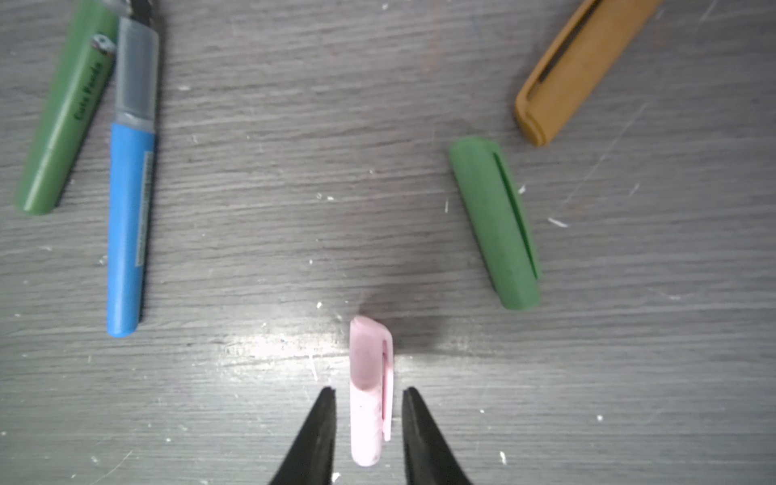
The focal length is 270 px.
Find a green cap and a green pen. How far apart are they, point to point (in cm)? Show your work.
Green cap: pixel (486, 184), depth ≈ 8.8 cm
Green pen: pixel (87, 56), depth ≈ 9.4 cm
Offset in the image plane ≈ 14.3 cm
Depth offset = 9.4 − 8.8 = 0.6 cm
Distance = √(offset in the image plane² + depth offset²) = √(14.3² + 0.6²) = 14.3 cm
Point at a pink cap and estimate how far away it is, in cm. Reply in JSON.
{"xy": [367, 396], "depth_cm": 9.5}
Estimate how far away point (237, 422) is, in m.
0.128
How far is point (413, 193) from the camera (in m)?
0.100
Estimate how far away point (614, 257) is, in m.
0.099
